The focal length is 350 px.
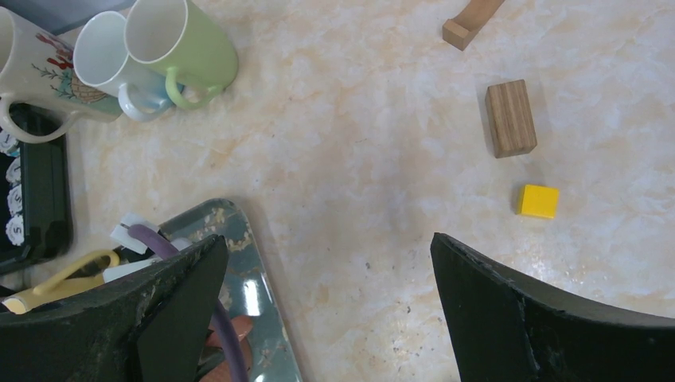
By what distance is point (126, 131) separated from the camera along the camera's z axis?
1.549 feet

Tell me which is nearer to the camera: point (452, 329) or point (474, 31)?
point (452, 329)

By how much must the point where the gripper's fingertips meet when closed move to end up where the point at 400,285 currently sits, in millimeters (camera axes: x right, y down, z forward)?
(65, 69, 186)

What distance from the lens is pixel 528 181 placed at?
0.310m

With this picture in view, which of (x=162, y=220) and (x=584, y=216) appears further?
(x=162, y=220)

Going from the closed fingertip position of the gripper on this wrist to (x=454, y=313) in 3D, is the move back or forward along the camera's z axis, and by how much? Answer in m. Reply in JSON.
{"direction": "back", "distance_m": 0.026}

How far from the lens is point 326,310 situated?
354mm

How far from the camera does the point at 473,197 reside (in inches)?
12.73

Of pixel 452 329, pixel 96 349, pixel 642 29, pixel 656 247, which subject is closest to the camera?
pixel 96 349

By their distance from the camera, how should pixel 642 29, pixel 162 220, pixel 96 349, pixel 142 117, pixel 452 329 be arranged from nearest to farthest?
1. pixel 96 349
2. pixel 452 329
3. pixel 642 29
4. pixel 142 117
5. pixel 162 220

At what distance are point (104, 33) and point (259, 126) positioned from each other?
20.9 cm

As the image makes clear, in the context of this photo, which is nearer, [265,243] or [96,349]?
[96,349]

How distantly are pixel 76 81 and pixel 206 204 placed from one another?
21.8 cm

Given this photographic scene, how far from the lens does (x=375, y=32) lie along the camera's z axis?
375mm

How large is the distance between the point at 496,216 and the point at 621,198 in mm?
99

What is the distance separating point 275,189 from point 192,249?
0.898 feet

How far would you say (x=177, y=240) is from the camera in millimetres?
416

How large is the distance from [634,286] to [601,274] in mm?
23

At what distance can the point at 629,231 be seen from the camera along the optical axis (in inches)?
11.11

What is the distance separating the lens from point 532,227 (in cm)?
30.5

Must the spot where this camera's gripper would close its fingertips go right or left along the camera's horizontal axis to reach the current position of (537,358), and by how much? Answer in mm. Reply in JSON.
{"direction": "right", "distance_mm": 47}

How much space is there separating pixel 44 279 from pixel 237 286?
1.061 ft

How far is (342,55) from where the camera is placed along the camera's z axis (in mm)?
383

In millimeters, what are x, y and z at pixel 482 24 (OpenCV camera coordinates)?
(142, -165, 333)

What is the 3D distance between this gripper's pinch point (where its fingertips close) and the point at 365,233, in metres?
0.206

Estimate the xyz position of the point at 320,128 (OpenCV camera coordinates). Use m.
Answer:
(-0.019, -0.072, 0.381)

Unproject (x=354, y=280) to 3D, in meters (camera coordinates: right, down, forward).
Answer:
(0.017, 0.088, 0.349)
